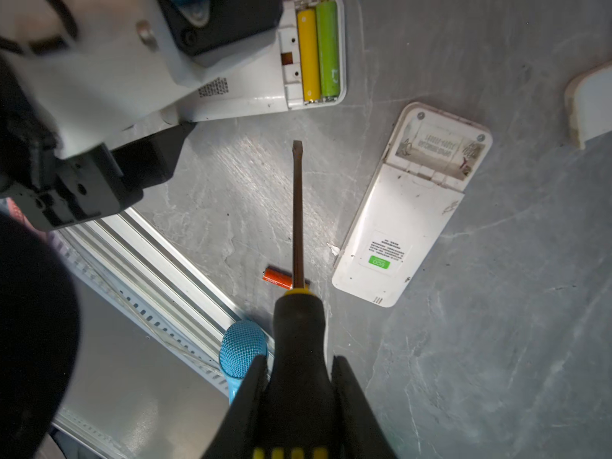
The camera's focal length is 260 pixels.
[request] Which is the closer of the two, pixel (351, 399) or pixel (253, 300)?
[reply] pixel (351, 399)
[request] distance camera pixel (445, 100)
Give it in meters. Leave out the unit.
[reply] 0.157
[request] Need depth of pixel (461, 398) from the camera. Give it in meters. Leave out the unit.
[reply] 0.270
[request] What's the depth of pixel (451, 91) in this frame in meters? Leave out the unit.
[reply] 0.155
